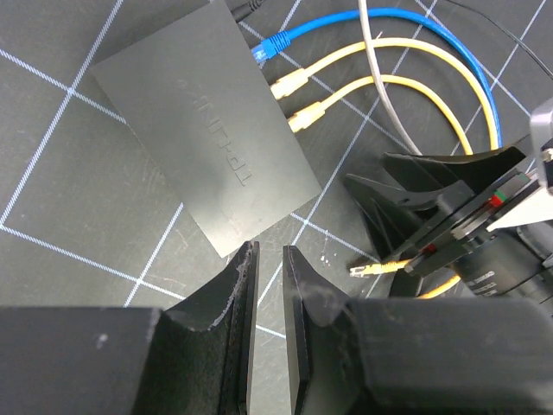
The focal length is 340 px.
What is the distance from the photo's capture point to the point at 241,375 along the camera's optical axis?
0.07 metres

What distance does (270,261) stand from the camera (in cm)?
30.8

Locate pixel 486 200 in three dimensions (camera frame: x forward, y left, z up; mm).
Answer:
(193, -120, 5)

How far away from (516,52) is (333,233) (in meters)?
0.26

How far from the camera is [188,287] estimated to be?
290 millimetres

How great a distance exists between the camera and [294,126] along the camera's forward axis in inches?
10.59

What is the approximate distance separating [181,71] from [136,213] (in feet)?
0.37

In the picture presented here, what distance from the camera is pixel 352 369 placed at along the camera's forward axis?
40mm

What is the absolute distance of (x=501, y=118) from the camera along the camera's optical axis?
0.35 m

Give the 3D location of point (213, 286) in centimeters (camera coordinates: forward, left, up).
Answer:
(9.4, 1.8, -2.1)

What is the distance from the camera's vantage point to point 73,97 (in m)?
0.23

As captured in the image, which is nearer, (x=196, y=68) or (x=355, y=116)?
(x=196, y=68)

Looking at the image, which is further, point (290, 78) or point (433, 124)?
point (433, 124)

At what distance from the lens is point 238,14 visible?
242 mm

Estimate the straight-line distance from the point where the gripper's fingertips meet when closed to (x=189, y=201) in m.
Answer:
0.12

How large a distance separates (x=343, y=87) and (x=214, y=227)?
0.15 metres

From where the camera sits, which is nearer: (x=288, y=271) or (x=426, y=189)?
(x=288, y=271)

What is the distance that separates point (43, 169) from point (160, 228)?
0.09 m

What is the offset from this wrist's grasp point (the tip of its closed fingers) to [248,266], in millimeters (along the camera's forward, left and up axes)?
(-36, 6, -1)

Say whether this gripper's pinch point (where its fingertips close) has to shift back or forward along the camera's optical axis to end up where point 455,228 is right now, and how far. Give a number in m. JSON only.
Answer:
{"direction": "forward", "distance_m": 0.044}

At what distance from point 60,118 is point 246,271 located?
0.21m

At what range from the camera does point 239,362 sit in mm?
70

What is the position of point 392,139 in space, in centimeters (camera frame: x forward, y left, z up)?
(31.7, -10.8, 6.5)

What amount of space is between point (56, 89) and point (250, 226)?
16.6 centimetres

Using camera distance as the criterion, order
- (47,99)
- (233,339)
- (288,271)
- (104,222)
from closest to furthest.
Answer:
(233,339) < (288,271) < (47,99) < (104,222)

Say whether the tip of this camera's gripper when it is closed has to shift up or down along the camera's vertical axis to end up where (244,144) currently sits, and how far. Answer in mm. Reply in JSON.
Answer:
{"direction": "up", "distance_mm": 66}

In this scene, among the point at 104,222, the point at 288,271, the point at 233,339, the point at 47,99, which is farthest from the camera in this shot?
the point at 104,222
